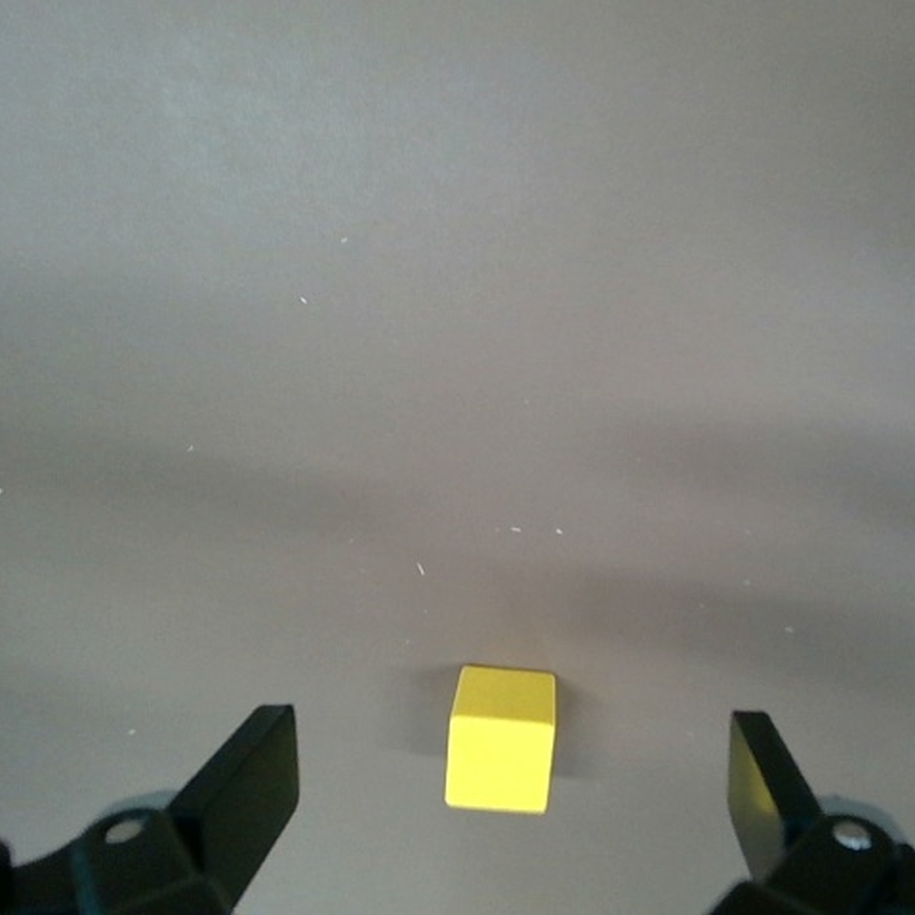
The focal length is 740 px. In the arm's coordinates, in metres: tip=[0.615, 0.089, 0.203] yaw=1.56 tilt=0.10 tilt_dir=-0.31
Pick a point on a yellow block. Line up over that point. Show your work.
Yellow block: at (502, 719)
Going straight down, the gripper lands at: (554, 495)
Gap right in the image ≈ -0.025 m
Gap up in the image ≈ -0.100 m
Image right, in the arm's axes = (cos(yaw), sin(yaw)) = (cos(1.56), sin(1.56)) = (0.011, 1.000)
Image up, in the arm's axes = (-sin(yaw), cos(yaw)) = (-1.000, 0.011)
Move = gap right × image right + gap up × image up = -0.025 × (0.011, 1.000) + (-0.100) × (-1.000, 0.011) = (0.100, -0.026) m
Target = tip + move = (0.615, 0.089) + (0.100, -0.026) = (0.715, 0.063) m
Length of the move = √(0.100² + (-0.026)²) = 0.103 m
Lined up before moving (within 0.02 m)? 0.103 ≥ 0.02, so no
